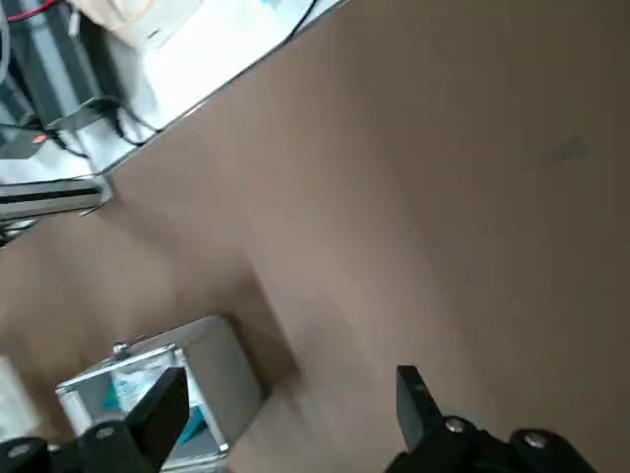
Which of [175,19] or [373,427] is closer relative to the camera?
[175,19]

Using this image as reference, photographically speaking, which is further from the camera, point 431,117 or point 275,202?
point 275,202

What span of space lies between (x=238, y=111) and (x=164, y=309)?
34.0cm

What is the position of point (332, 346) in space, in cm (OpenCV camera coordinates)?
(2.2, 15.1, 53.4)

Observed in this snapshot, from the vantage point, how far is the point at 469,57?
1.342 feet

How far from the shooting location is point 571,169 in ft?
1.31

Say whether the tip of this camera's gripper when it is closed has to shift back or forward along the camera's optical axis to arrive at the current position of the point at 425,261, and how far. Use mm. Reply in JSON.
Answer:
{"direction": "forward", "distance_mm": 312}

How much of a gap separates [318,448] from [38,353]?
0.59 m

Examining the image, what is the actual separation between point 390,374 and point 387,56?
0.40 meters

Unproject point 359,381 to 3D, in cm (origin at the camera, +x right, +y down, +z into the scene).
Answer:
(6.1, 20.0, 53.1)

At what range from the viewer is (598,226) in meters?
0.40

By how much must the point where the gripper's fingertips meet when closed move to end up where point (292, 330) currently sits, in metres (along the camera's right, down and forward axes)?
(-0.025, 0.079, 0.394)

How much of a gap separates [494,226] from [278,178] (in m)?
0.27

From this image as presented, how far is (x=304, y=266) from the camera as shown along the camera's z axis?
523 millimetres

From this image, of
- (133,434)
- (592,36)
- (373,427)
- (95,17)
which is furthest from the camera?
(373,427)

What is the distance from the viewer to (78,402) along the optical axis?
0.57 m

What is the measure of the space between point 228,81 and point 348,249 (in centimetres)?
27.6

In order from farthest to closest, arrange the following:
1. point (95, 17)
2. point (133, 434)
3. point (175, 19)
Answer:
point (175, 19) > point (95, 17) > point (133, 434)

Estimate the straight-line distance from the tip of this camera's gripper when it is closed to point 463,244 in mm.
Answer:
349

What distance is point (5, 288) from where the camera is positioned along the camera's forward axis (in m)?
0.75

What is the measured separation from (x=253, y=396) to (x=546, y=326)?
400 millimetres

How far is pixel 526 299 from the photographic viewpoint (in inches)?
17.26

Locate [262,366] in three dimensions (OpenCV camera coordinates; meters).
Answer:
(-0.082, 0.195, 0.580)

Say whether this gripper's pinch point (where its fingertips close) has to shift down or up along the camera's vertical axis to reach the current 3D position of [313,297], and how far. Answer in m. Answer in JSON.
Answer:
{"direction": "down", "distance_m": 0.027}

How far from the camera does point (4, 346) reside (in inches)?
30.93

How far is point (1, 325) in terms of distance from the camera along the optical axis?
0.78m

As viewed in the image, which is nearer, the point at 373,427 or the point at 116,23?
the point at 116,23
